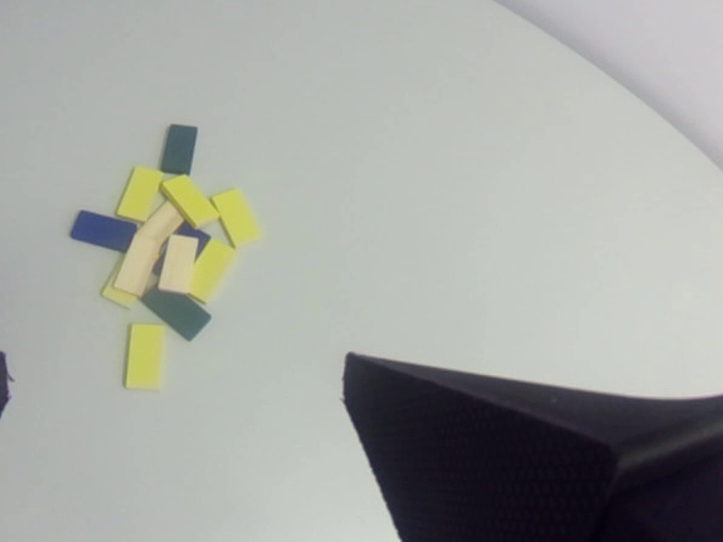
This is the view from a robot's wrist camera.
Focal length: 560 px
**Looking at this photo, what's the depth of pixel 267,386?
(A) 0.340 m
(B) 0.700 m**
A

**Tell me if pixel 446,403 is farther away than pixel 66,302.
(A) No
(B) Yes**
A

**Depth reading at pixel 429,84?
(A) 0.249 m
(B) 0.128 m
(C) 0.483 m**
C

